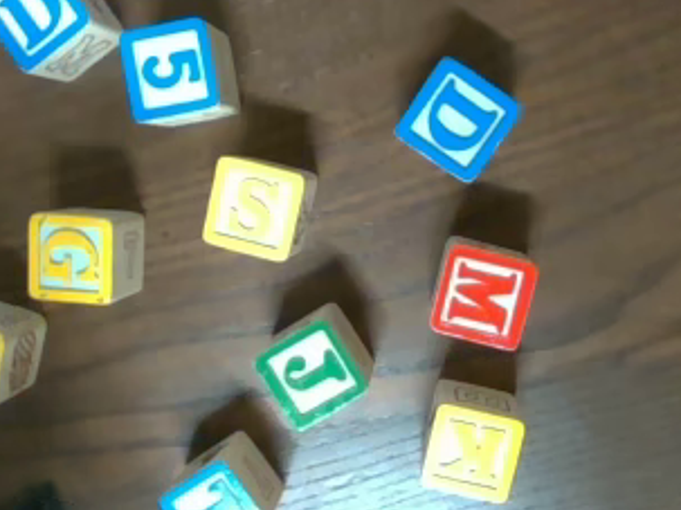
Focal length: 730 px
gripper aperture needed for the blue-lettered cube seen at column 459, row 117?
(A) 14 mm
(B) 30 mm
B
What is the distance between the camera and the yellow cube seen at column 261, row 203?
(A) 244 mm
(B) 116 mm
A
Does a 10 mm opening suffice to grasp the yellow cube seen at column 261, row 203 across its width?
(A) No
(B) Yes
A
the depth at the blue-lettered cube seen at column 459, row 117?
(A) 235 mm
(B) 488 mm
A
